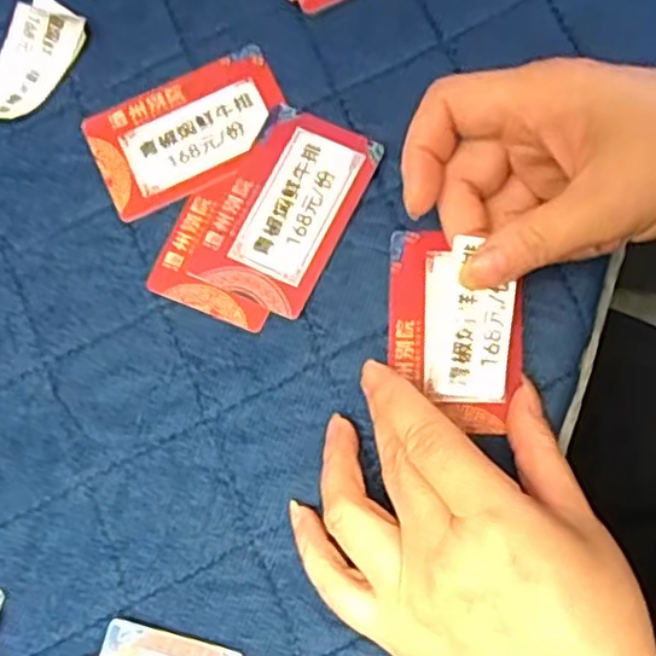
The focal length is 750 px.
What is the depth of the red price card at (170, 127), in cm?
32.3
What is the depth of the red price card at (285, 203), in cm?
31.4
